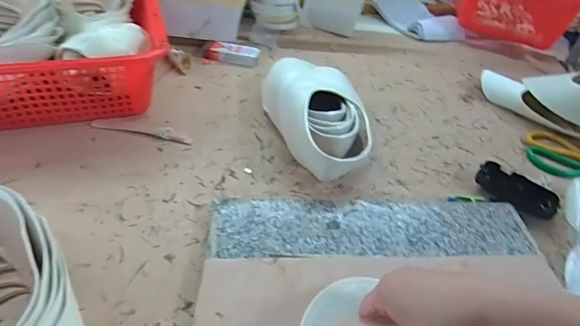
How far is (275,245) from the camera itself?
1.443 ft

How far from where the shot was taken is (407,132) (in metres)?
0.645

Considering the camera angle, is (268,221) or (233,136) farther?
(233,136)

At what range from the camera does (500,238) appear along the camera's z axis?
0.478 meters

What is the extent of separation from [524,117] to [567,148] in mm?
88

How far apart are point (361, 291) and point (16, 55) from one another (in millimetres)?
500

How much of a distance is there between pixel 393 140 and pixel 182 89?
0.365m

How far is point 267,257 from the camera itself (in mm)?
428

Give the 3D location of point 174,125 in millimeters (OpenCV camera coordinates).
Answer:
(-174, -59, 605)

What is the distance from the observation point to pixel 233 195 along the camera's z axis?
1.677 ft

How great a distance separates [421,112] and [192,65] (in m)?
0.423

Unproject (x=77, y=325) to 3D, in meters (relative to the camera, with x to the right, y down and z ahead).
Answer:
(-0.176, 0.135, 0.342)

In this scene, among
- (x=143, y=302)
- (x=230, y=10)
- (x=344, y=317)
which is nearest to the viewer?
(x=344, y=317)

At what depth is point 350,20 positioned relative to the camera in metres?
0.841

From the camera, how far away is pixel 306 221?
1.538 feet

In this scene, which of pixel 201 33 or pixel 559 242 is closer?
pixel 559 242

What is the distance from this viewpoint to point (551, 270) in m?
0.446

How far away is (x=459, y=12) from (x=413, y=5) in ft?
0.374

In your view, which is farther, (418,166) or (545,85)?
(545,85)

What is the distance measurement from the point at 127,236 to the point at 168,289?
0.277 ft

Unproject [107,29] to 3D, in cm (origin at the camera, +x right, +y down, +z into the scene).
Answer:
(-25.3, -18.6, 54.7)

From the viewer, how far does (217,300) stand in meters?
0.386

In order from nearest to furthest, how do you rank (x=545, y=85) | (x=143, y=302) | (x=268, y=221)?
(x=143, y=302)
(x=268, y=221)
(x=545, y=85)
